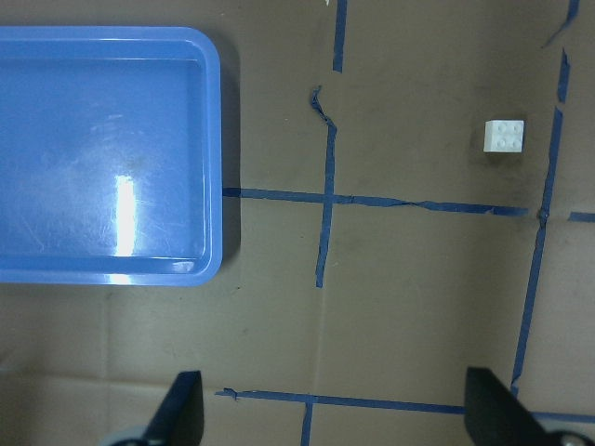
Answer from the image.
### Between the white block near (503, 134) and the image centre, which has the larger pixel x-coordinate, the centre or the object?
the object

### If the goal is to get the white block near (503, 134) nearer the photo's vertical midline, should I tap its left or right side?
right

